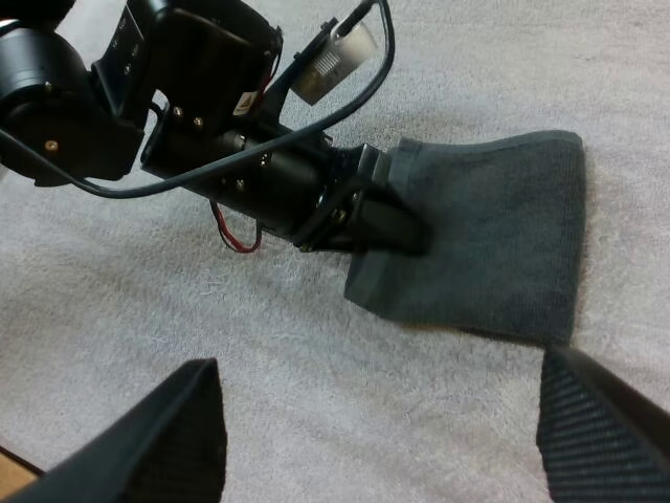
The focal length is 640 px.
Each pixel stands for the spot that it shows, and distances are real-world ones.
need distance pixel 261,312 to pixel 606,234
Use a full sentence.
The distance separating pixel 261,312 and pixel 606,234 is roughly 250 millimeters.
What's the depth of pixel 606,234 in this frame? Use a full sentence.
The distance from the camera to pixel 606,234 comes out to 419 millimeters.
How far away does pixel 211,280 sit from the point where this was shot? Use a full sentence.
The camera sees pixel 211,280 at a depth of 516 millimeters.
